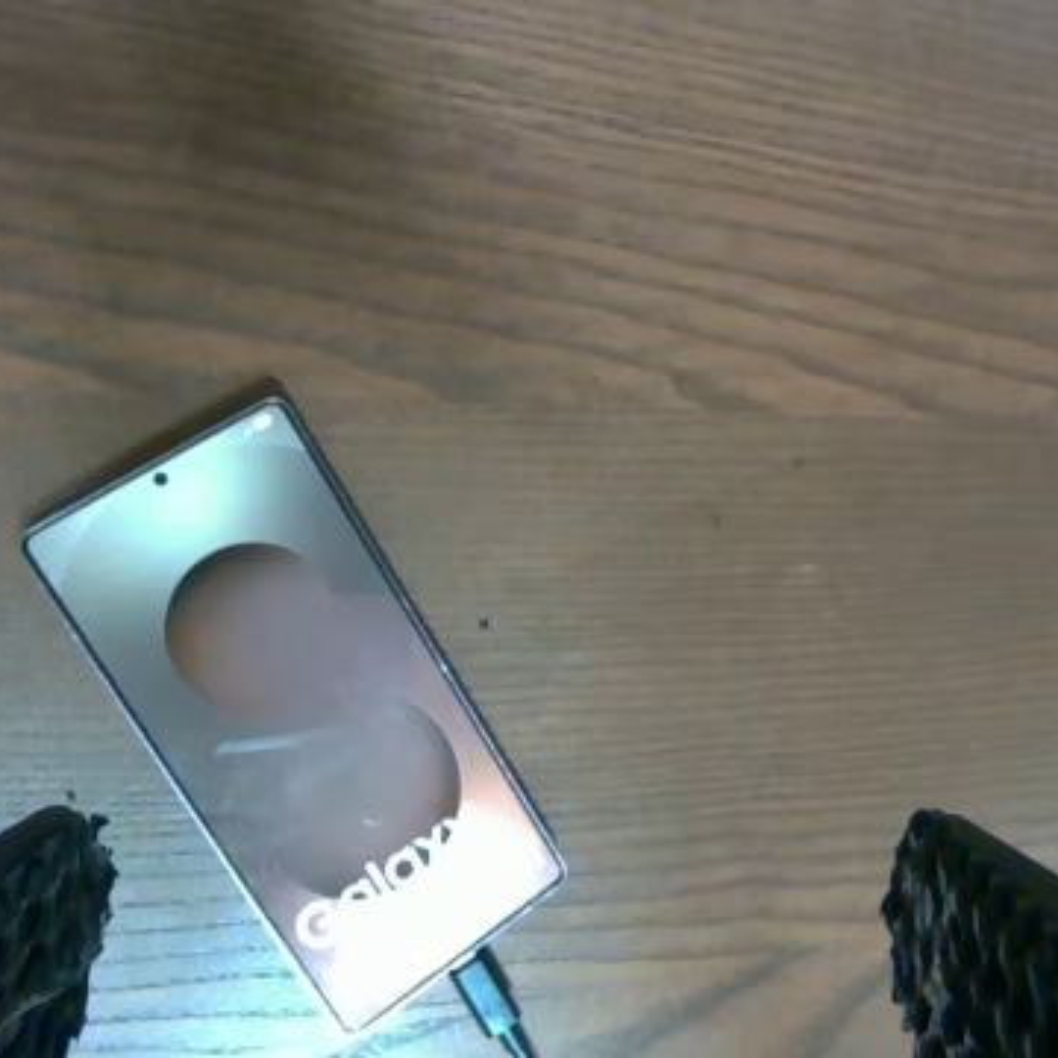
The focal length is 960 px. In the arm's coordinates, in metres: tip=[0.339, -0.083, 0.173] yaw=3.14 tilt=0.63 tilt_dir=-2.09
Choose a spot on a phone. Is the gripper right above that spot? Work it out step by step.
Phone: at (216, 574)
Where the gripper would land: (279, 703)
Gap right in the image ≈ -0.018 m
Gap up in the image ≈ 0.035 m
Image right, in the arm's axes = (cos(yaw), sin(yaw)) = (cos(3.14), sin(3.14)) = (-1.000, 0.002)
Image up, in the arm's axes = (-sin(yaw), cos(yaw)) = (-0.002, -1.000)
Move = gap right × image right + gap up × image up = -0.018 × (-1.000, 0.002) + 0.035 × (-0.002, -1.000) = (0.018, -0.035) m
Target = tip + move = (0.339, -0.083) + (0.018, -0.035) = (0.357, -0.118) m
Length of the move = √(0.018² + (-0.035)²) = 0.039 m
Lined up (within 0.02 m)? 0.039 ≥ 0.02, so no
